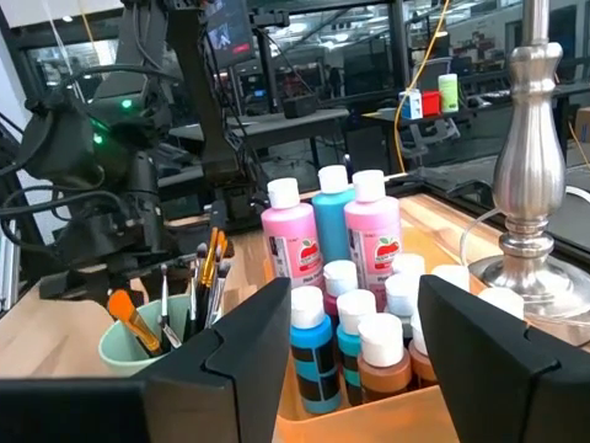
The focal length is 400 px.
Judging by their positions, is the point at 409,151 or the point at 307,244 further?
the point at 409,151

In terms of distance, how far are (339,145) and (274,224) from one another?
10.071ft

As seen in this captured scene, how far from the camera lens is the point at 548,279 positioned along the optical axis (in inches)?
13.45

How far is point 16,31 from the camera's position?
11.075 ft

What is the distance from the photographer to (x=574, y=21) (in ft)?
13.202

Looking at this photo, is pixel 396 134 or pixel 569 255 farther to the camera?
pixel 396 134

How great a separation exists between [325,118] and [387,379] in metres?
1.064

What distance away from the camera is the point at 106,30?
3.470m

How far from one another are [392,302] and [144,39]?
422 mm

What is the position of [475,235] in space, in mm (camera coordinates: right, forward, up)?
(266, 569, -21)

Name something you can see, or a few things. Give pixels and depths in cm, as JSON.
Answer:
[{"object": "teal bottle", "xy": [334, 196], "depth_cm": 38.4}]

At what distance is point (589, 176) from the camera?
128.17 inches

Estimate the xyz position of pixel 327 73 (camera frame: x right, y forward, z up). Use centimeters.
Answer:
(30.0, 357.2, 133.4)

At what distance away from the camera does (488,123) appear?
12.558ft

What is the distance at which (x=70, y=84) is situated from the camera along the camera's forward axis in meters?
0.373

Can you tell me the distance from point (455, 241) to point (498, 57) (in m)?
3.644

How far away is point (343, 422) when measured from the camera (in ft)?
0.748

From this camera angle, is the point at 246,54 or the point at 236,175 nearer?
the point at 236,175
